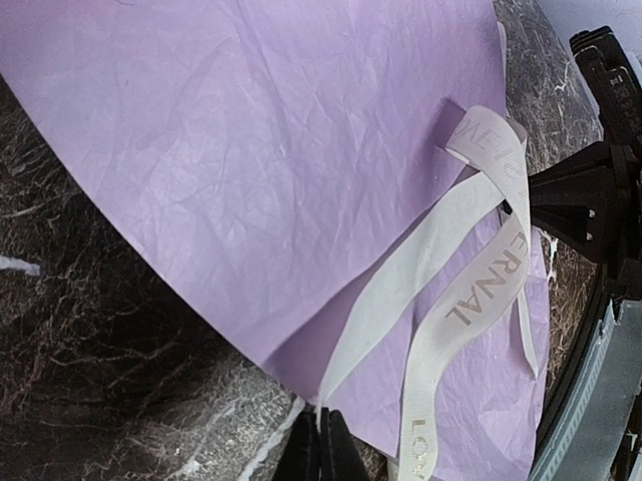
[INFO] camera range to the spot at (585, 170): 15.4 centimeters
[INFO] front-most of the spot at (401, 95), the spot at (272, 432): the spot at (272, 432)
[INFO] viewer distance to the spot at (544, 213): 19.0 centimeters
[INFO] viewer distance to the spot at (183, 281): 11.2 centimeters
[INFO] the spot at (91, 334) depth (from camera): 10.9 centimeters
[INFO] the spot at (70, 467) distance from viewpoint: 9.5 centimeters
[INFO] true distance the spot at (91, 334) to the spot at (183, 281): 4.5 centimeters
